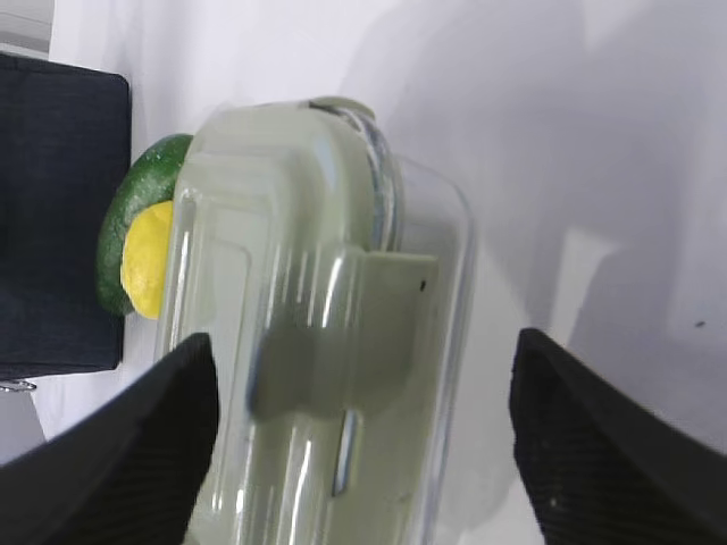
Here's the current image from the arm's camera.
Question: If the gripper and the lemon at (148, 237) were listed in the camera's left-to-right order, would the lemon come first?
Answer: Yes

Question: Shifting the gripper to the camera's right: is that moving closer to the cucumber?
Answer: No

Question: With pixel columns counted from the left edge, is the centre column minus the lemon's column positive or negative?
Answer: Positive

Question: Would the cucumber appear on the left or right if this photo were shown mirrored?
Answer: Right

